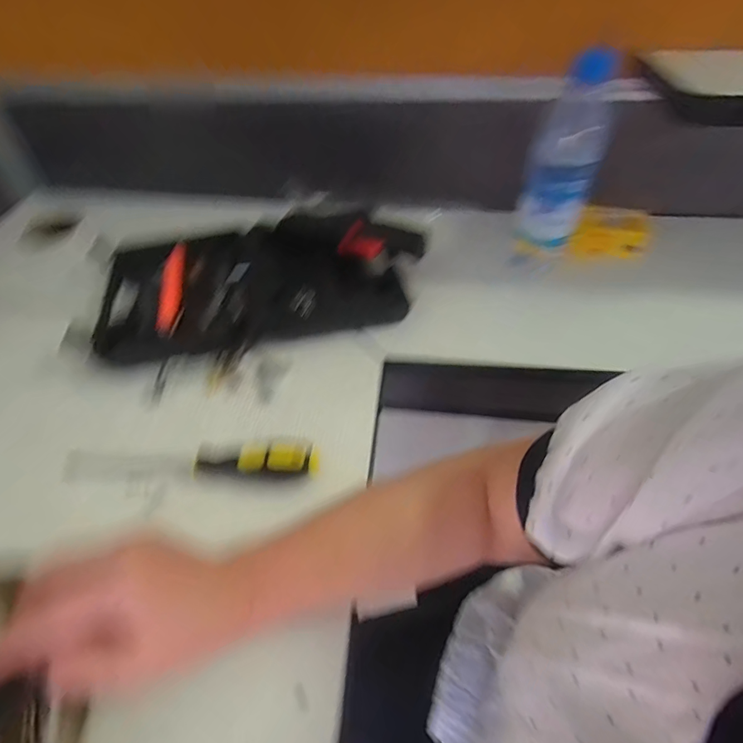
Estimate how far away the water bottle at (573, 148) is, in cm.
44.8
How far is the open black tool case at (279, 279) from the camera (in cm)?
49.8
